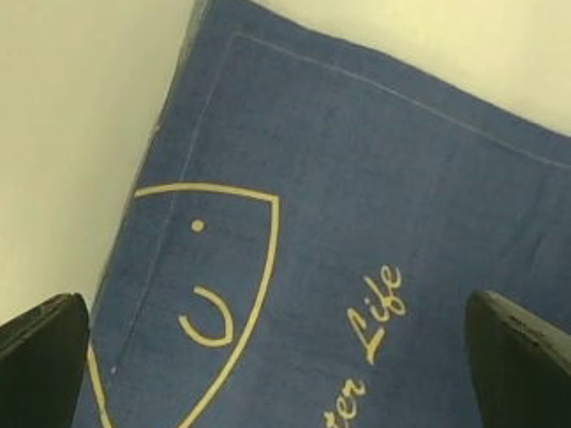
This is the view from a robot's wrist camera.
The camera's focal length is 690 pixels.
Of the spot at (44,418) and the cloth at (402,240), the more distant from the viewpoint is the cloth at (402,240).
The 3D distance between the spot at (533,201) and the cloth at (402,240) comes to 9.0 centimetres.
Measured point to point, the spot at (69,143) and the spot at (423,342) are 24.5 centimetres apart.
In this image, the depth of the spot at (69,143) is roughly 39.7 centimetres.
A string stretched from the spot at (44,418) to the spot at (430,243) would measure 33.7 centimetres.
